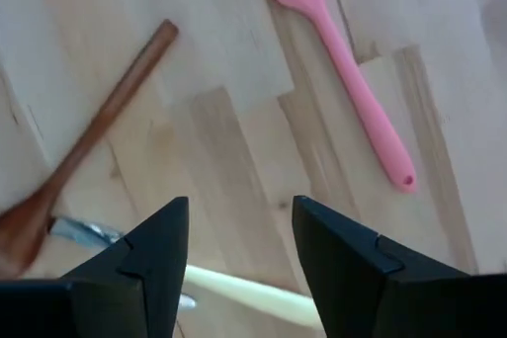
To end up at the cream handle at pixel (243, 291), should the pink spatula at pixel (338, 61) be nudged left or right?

Left

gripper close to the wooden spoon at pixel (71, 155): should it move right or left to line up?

Left

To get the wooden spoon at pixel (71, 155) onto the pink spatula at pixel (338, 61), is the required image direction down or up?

Up

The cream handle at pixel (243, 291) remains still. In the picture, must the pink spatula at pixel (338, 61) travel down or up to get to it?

Down

